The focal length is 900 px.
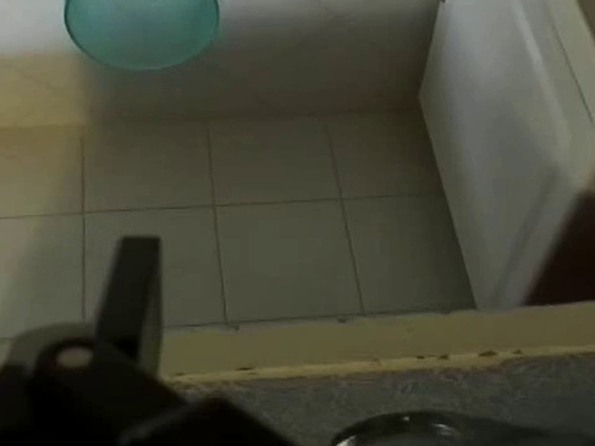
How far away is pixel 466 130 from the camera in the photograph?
2.240 ft

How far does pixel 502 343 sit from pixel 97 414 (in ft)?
0.985

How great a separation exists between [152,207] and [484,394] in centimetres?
40.7

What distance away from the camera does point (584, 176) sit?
48.4 cm

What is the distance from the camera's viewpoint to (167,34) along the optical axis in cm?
51.0

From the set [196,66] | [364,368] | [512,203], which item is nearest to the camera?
[364,368]

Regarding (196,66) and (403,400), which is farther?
(196,66)

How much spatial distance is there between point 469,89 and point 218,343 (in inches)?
14.32

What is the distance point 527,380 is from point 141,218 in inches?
16.43

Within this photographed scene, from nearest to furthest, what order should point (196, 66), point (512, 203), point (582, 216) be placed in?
point (582, 216) → point (512, 203) → point (196, 66)

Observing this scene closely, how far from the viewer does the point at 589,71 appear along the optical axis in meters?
0.460

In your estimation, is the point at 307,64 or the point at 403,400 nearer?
the point at 403,400

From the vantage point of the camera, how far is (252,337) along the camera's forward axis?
1.215 feet

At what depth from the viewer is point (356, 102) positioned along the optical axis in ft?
2.622

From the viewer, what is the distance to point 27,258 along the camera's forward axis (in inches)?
28.08

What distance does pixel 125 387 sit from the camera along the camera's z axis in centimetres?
11.0

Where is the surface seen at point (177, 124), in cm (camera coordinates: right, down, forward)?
(-10.8, -8.9, 79.5)

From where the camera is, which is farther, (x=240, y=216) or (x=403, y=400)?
(x=240, y=216)

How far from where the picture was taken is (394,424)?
0.419m

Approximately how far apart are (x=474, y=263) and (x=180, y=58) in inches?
11.92

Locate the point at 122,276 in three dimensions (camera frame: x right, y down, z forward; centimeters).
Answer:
(-2.7, 0.8, 13.9)

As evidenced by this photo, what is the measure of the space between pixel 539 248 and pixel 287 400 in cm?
23.3

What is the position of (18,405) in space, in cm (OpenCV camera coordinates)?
(-3.5, 2.3, 11.3)
